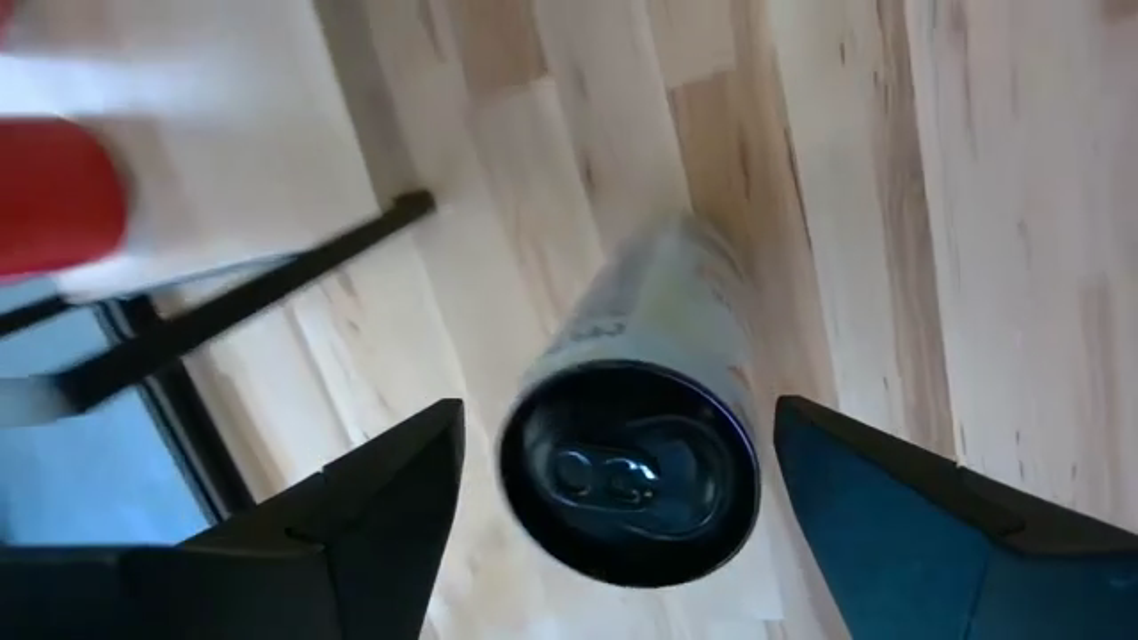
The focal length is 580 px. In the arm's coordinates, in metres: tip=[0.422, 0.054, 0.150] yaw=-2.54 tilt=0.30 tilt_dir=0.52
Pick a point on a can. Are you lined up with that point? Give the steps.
Can: at (626, 447)
Going straight down, the gripper lands at: (625, 425)
Gap right in the image ~ 0.001 m
Gap up in the image ~ -0.004 m
Image right, in the arm's axes = (cos(yaw), sin(yaw)) = (cos(-2.54), sin(-2.54)) = (-0.824, -0.566)
Image up, in the arm's axes = (-sin(yaw), cos(yaw)) = (0.566, -0.824)
Move = gap right * image right + gap up * image up = 0.001 * (-0.824, -0.566) + (-0.004) * (0.566, -0.824) = (-0.003, 0.003) m
Target = tip + move = (0.422, 0.054) + (-0.003, 0.003) = (0.419, 0.057) m
Length of the move = sqrt((-0.003)**2 + 0.003**2) = 0.004 m
Lined up (within 0.02 m)? 0.004 < 0.02, so yes
